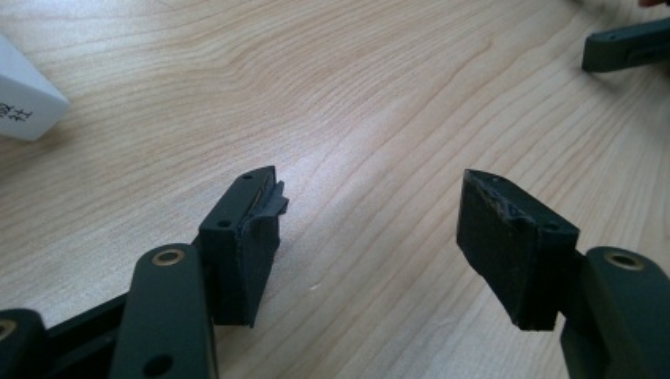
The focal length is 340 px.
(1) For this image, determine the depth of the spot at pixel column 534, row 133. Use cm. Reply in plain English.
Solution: The distance from the camera to the spot at pixel column 534, row 133 is 16.8 cm.
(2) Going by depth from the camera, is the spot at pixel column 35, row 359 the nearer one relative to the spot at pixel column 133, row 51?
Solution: yep
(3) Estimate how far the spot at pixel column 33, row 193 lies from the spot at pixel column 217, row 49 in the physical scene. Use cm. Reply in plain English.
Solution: Between the spot at pixel column 217, row 49 and the spot at pixel column 33, row 193, the distance is 7.7 cm.
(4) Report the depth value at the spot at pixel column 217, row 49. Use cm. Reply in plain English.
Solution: The range from the camera to the spot at pixel column 217, row 49 is 13.2 cm.
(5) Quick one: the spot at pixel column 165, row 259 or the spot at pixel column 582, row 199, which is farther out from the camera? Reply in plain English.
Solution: Ranking the spot at pixel column 582, row 199 and the spot at pixel column 165, row 259 by depth, the farther comes out as the spot at pixel column 582, row 199.
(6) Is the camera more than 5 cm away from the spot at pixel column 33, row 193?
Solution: yep
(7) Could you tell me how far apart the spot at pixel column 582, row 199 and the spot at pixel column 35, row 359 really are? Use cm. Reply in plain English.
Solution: The 3D distance between the spot at pixel column 582, row 199 and the spot at pixel column 35, row 359 comes to 19.2 cm.
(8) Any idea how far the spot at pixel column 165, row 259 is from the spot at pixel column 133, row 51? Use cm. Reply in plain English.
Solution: A string stretched from the spot at pixel column 165, row 259 to the spot at pixel column 133, row 51 would measure 9.3 cm.
